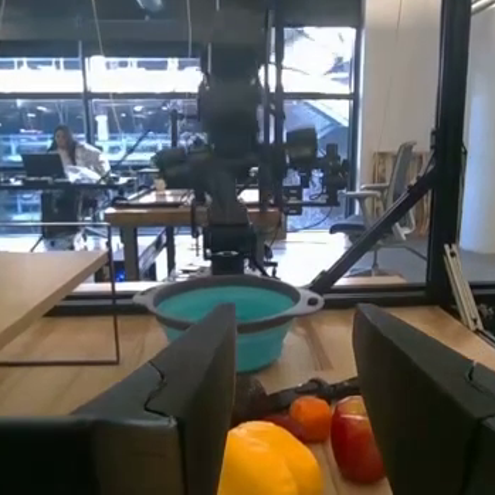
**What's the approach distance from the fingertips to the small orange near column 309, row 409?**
Roughly 24.8 cm

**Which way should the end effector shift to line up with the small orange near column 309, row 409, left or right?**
Right

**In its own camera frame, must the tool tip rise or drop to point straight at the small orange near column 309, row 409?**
Down

